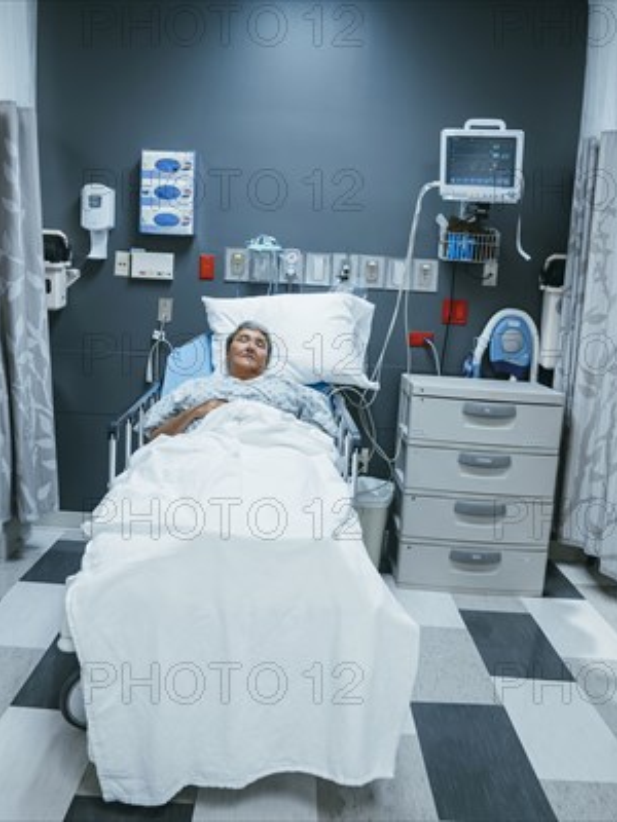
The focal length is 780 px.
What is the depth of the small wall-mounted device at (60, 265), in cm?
332.6
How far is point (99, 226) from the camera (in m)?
3.264
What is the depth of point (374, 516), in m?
3.005
